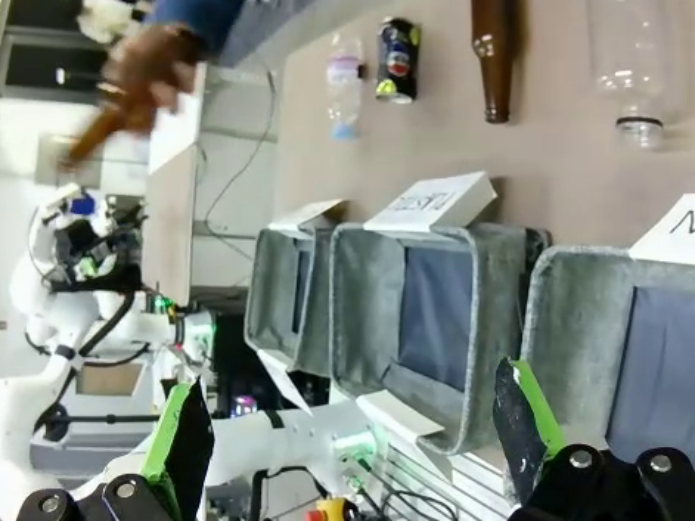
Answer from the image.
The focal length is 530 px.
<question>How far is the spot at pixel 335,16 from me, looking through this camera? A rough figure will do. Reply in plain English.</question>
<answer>The distance between the camera and the spot at pixel 335,16 comes out to 2750 mm.</answer>
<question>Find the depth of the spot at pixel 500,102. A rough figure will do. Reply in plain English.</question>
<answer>From the viewpoint of this photo, the spot at pixel 500,102 is 535 mm away.</answer>
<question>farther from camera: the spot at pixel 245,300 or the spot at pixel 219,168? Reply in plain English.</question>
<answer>Between the spot at pixel 245,300 and the spot at pixel 219,168, the one lying at greater depth is the spot at pixel 219,168.</answer>
